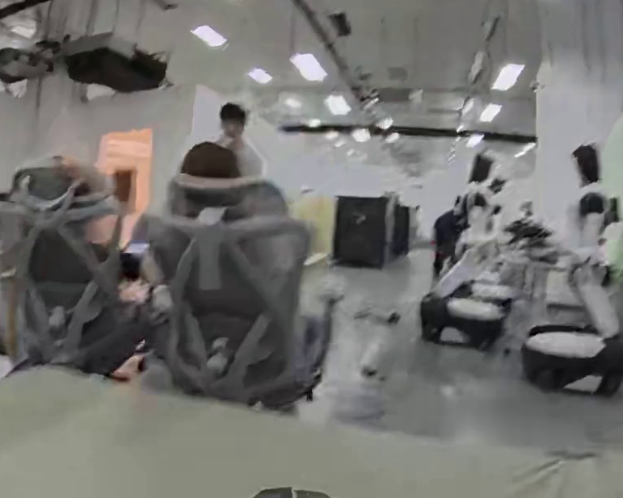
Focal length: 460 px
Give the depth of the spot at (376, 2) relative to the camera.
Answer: roughly 6.74 m
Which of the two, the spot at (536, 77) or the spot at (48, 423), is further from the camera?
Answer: the spot at (536, 77)
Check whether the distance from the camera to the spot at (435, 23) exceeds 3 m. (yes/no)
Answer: yes
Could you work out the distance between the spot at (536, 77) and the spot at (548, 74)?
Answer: roughly 1.15 m
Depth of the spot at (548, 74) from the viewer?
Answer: roughly 5.17 m
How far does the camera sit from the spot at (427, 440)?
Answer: roughly 0.97 m
